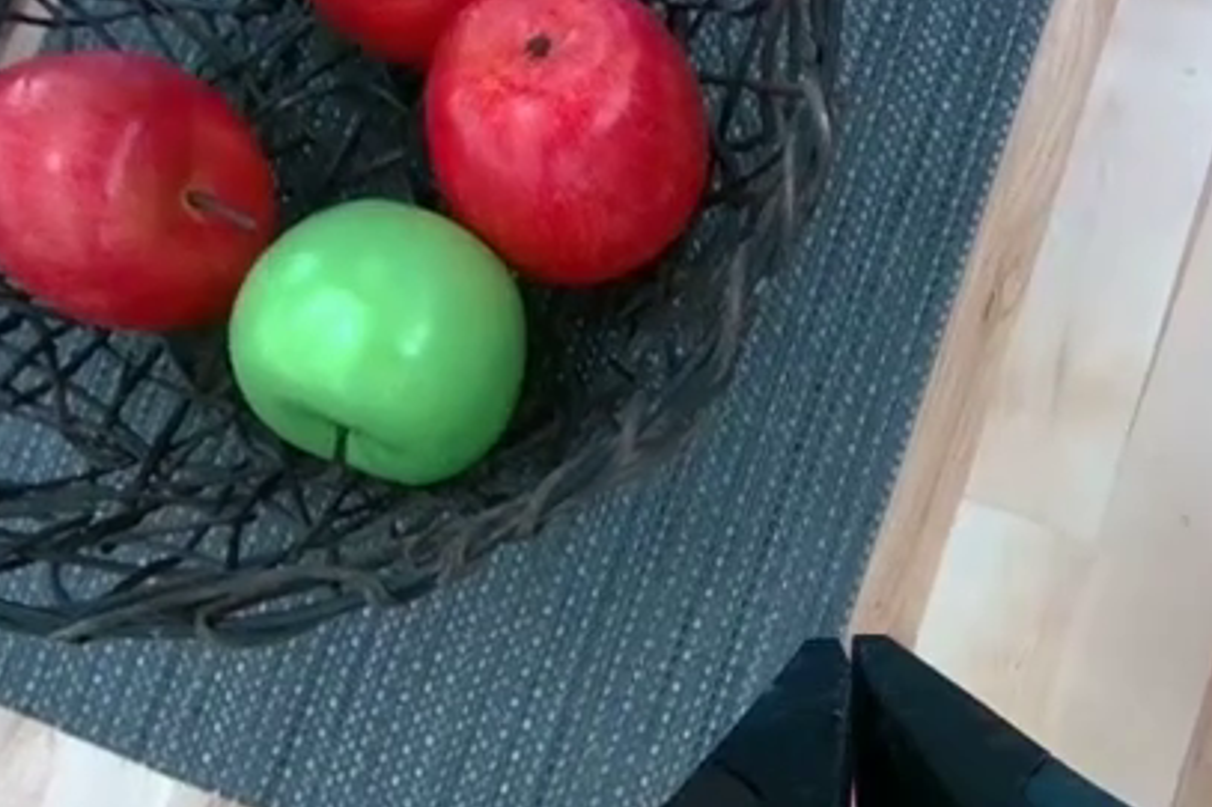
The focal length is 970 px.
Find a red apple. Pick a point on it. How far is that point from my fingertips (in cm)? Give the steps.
Where the fingertips would meet: at (842, 682), depth ≈ 11.0 cm
Red apple: at (111, 177), depth ≈ 26.9 cm
Ahead = object depth - fingertip depth = 26.9 - 11.0 = 15.9 cm
Right of the fingertips ≈ -19.1 cm
Down from the fingertips ≈ -11.4 cm
Total distance = √(ahead² + right² + down²) = √(15.9² + (-19.1)² + (-11.4)²) = 27.3 cm
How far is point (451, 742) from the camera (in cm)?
31.6
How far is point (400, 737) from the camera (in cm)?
31.8
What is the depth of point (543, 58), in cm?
24.4
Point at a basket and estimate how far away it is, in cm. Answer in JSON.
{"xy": [25, 409], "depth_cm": 31.3}
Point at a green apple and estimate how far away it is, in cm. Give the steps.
Position in the image: (376, 326)
Edge pixels: (244, 288), (519, 385)
Size in the image = √((519 - 244)² + (385 - 288)²) = 292 px
True size ≈ 7.6 cm
Distance from the camera = focal length · true size / size in the image = 970 · 7.6 / 292 = 25.2 cm
